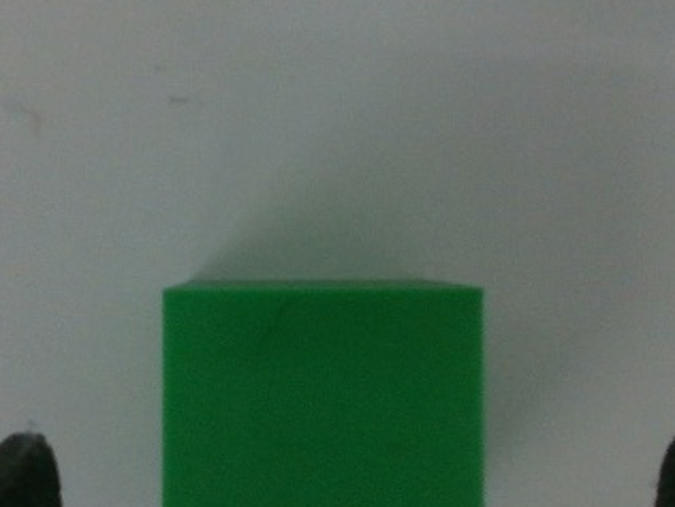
Q1. Let me check the distance from the green cube @ (325, 448) to the spot at (503, 461).
A1. 7 centimetres

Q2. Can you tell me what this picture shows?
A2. A green block sits on a pale, slightly marked surface, with dark gripper tips poking in at the lower left and right edges.

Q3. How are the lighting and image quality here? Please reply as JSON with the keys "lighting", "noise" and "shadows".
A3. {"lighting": "dim", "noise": "visible grain", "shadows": "soft"}

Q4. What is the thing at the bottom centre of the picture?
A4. A green block

Q5. Guess how far the green cube @ (325, 448) is from the lens.
A5. 14 centimetres

